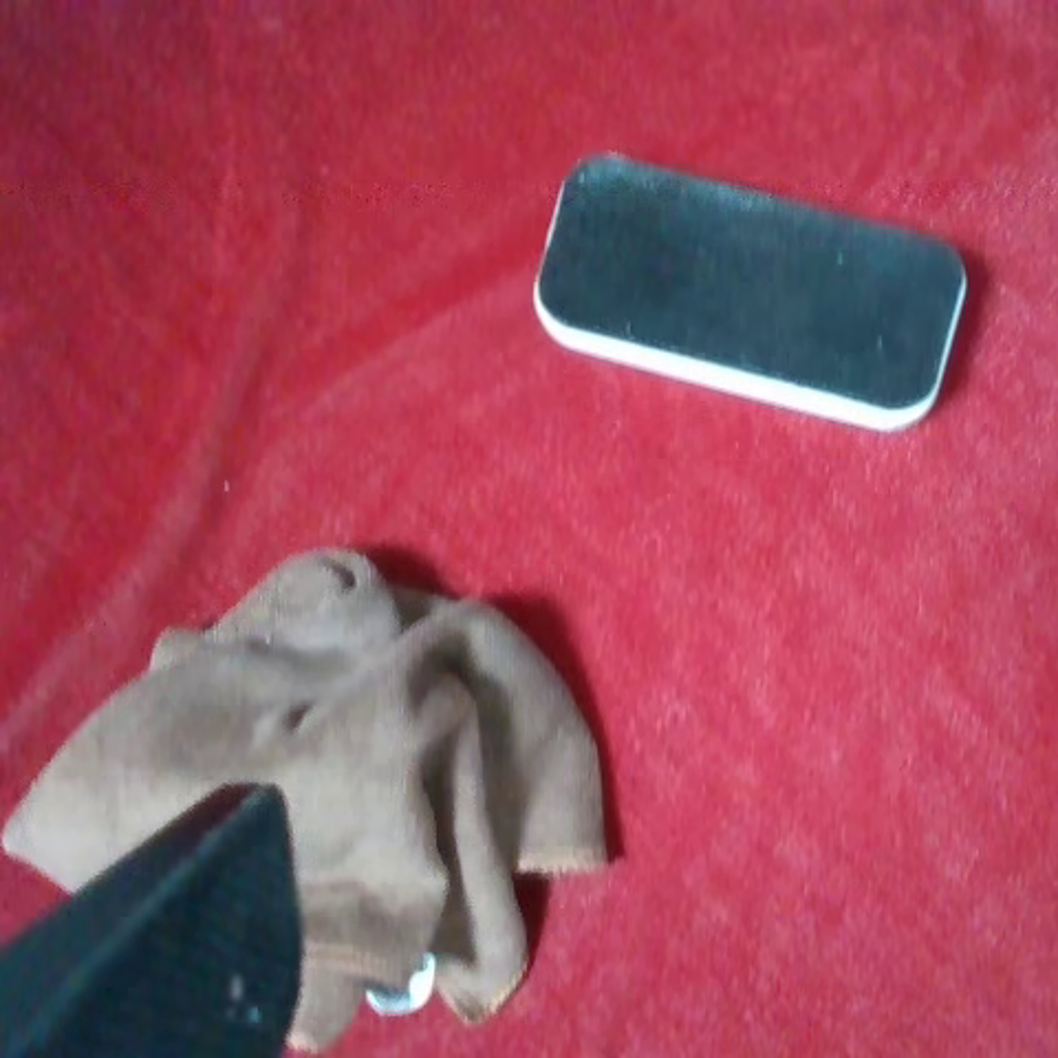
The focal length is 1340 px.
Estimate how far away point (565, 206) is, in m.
0.412
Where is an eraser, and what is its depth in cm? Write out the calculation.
Position in the image: (750, 289)
Edges: (547, 241), (952, 347)
Size in pixels = sqrt((952 - 547)^2 + (347 - 241)^2) = 419 px
Physical size: about 12.8 cm
Distance from the camera = focal length * physical size / size in pixels = 1340 * 12.8 / 419 = 40.9 cm
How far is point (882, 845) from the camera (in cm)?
42.7
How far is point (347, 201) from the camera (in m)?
0.446
